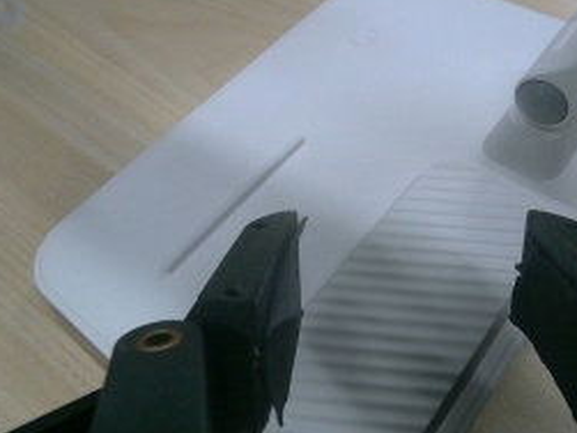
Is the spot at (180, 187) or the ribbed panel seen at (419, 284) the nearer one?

the ribbed panel seen at (419, 284)

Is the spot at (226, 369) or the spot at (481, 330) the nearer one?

the spot at (226, 369)

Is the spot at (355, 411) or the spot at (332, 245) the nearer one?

the spot at (355, 411)

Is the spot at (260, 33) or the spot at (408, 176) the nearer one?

the spot at (408, 176)

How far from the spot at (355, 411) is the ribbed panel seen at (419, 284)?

about 0.033 metres

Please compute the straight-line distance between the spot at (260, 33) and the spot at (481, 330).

about 0.150 metres

